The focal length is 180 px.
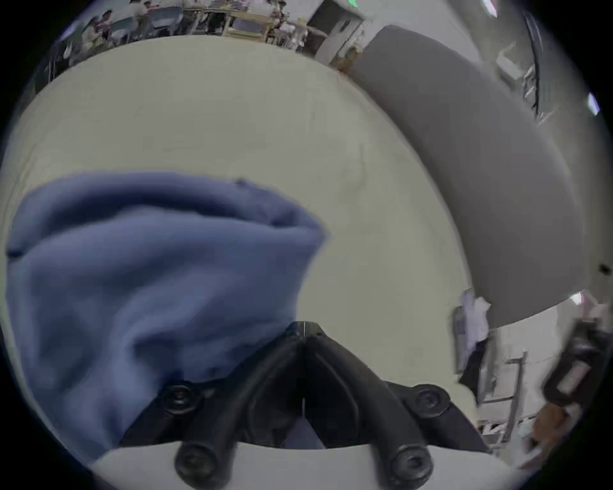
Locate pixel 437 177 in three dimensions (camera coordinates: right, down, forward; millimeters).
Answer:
(447, -235, 487)

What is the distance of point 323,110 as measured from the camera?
0.309 meters

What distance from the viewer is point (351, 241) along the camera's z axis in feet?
0.657

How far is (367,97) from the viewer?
2.146 ft

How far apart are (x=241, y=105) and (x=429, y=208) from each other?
1.495 ft

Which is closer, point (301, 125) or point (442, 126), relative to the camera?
point (301, 125)

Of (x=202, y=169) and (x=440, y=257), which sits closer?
(x=202, y=169)

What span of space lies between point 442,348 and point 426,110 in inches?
29.50

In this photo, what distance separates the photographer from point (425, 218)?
1.132 ft

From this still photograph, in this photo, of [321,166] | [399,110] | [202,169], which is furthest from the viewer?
[399,110]

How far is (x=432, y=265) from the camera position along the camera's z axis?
0.953 feet

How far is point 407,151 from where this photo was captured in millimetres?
502

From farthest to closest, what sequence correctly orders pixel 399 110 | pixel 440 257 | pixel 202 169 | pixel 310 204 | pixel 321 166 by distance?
pixel 399 110 → pixel 440 257 → pixel 321 166 → pixel 310 204 → pixel 202 169

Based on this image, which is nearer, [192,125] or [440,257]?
[192,125]

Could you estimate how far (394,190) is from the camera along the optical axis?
307 millimetres

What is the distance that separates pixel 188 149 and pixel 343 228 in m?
0.189

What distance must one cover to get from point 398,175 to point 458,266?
0.995ft

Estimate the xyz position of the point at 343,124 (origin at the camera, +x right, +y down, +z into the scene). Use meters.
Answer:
(0.077, -0.253, 0.320)

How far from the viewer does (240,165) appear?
0.164 metres

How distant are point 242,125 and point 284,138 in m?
0.058

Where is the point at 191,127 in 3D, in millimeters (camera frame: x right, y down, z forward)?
(-132, -136, 150)

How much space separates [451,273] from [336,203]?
1.143ft

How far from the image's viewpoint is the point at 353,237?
205 millimetres
